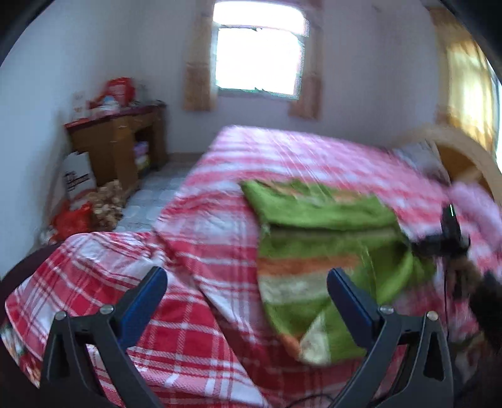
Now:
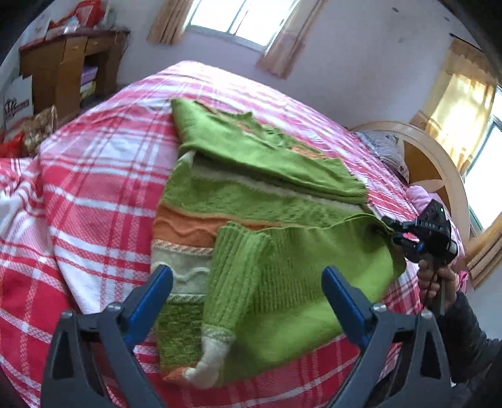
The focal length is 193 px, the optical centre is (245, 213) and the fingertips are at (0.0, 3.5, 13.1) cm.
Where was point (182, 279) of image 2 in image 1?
[275, 294]
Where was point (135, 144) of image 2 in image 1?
[229, 223]
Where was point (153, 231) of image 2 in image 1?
[258, 272]
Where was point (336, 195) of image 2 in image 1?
[371, 228]
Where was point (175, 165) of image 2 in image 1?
[260, 235]
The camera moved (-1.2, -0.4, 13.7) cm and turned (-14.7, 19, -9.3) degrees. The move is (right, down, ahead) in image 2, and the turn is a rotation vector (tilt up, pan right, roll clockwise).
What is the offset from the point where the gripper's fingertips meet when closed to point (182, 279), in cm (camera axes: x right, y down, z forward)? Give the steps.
Match in image 1: (275, 294)
Lens distortion: too large to triangulate
Depth by eye ~ 12.5 cm
Right of the camera ~ -4.4 cm
Down from the camera ~ 4.7 cm
From the fingertips = (right, down, depth) - fingertips = (-4.4, 4.7, 12.5) - (0.0, 3.5, 13.1) = (-4.4, 1.2, -0.6) cm
Is that point where the fingertips would close? maybe
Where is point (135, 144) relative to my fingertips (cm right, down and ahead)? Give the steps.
Match in image 1: (229, 223)
Lens distortion: too large to triangulate
Depth by eye ~ 18.9 cm
Right of the camera ~ -12.9 cm
Down from the camera ~ -8.1 cm
From the fingertips = (right, down, depth) - fingertips = (-12.9, -8.1, 18.9) - (0.0, 3.5, 13.1) = (-12.9, -11.6, 5.8) cm
Is that point where the fingertips would close? no
